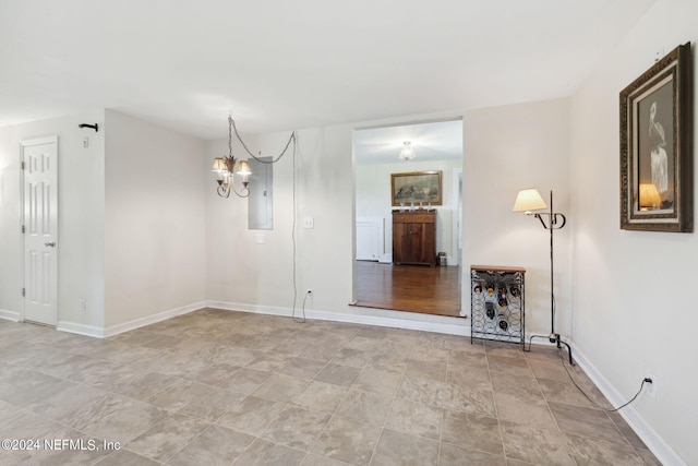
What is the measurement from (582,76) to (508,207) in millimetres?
1227

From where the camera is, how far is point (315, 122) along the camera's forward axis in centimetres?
365

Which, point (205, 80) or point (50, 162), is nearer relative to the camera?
point (205, 80)

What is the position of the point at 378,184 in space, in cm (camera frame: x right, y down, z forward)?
(75, -119, 748)

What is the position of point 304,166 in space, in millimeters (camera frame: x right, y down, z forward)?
(-571, -860, 3895)

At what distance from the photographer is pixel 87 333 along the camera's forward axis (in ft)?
10.8

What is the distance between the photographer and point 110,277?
3.24 m

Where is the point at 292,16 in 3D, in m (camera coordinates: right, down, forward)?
(-0.33, -1.26, 1.75)

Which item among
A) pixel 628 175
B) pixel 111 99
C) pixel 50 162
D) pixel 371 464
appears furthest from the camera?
pixel 50 162

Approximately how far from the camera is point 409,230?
684cm

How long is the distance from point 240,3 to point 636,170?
244cm

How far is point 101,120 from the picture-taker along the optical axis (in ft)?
10.4

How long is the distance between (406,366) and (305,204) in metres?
2.27

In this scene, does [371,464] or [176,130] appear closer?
[371,464]

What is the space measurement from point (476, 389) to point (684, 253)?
4.80 feet

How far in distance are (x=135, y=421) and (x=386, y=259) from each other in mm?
5996

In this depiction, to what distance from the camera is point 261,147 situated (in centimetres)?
411

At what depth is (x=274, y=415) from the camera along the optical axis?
1.92m

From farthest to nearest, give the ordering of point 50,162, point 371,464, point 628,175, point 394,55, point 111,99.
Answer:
point 50,162 > point 111,99 > point 394,55 > point 628,175 > point 371,464

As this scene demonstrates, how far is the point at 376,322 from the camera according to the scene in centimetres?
362

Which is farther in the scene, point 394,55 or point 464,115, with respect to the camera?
point 464,115

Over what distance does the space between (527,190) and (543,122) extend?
0.78 m

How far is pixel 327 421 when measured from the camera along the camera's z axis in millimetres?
1851
